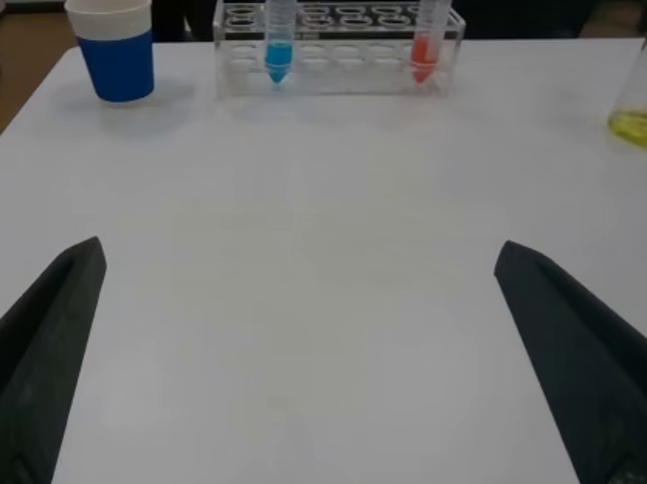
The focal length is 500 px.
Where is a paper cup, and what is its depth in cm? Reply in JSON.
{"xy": [109, 20], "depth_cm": 43.1}
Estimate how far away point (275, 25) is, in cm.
47.3
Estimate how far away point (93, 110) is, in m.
0.491
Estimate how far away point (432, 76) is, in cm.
51.4
